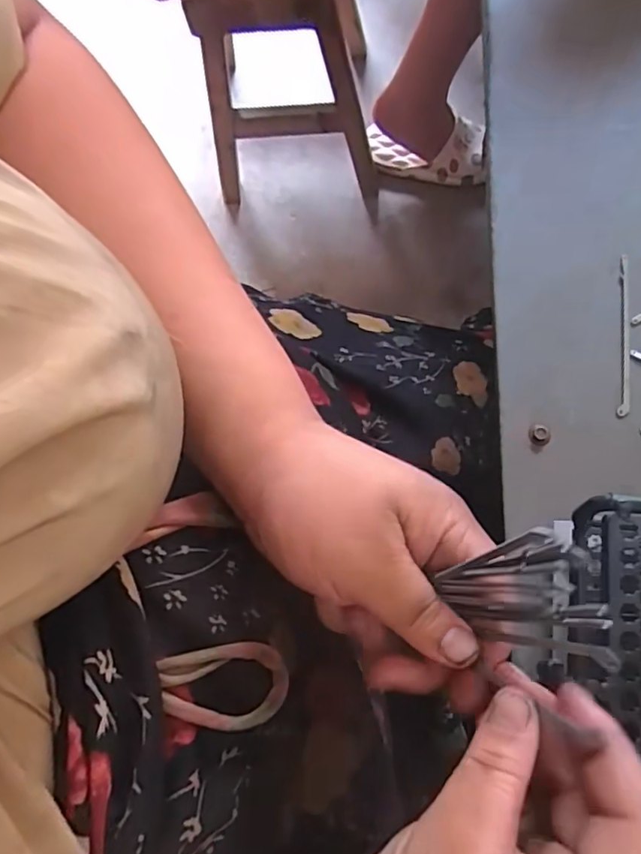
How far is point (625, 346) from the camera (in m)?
0.369
